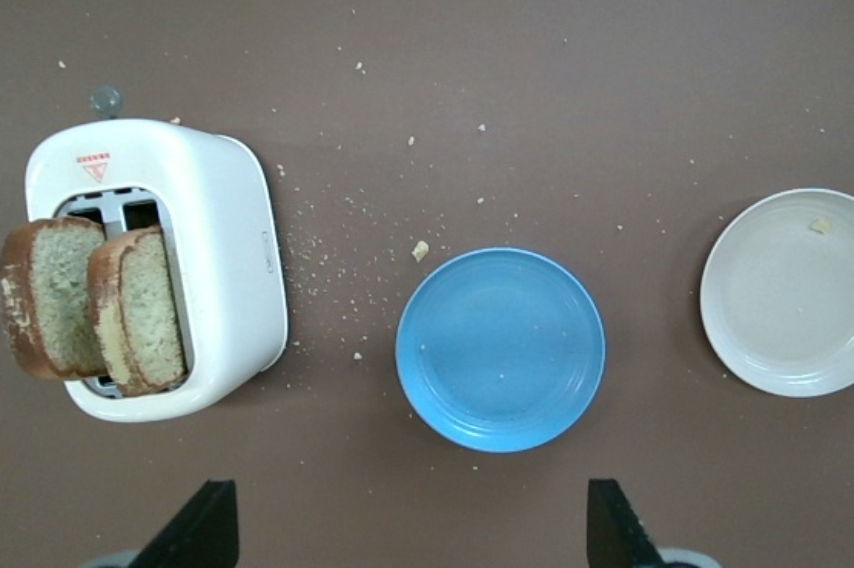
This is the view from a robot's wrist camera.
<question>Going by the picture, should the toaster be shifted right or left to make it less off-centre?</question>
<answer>right</answer>
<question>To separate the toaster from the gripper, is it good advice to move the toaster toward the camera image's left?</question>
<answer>yes</answer>
